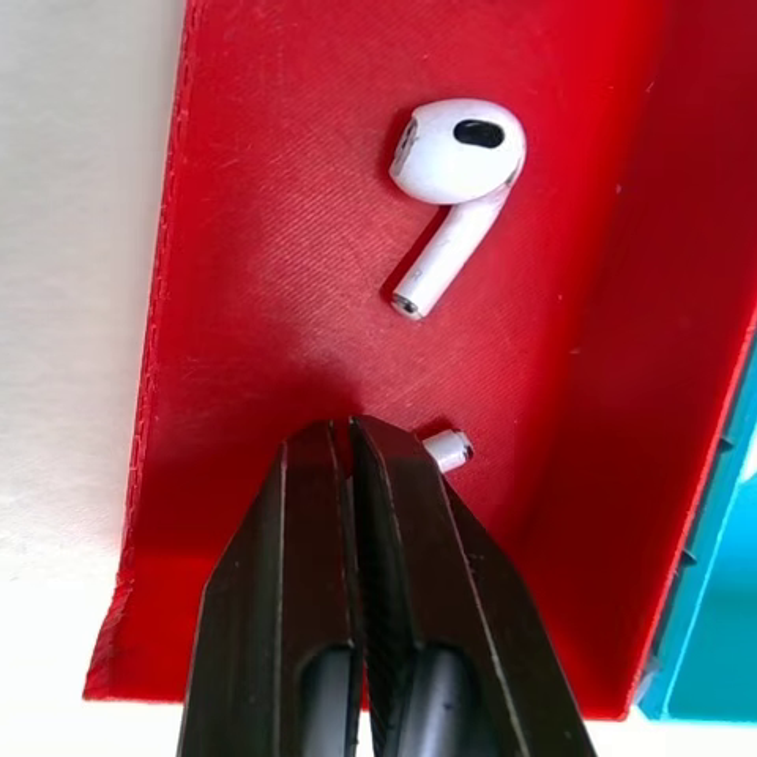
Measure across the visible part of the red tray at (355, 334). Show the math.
Real size ≈ 8.6 cm
Endpoints: (152, 304), (730, 390)
Apparent size = √((730 - 152)² + (390 - 304)²) = 584 px
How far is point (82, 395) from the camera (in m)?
0.104
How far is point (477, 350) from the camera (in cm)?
11.1
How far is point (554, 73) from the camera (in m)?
0.101
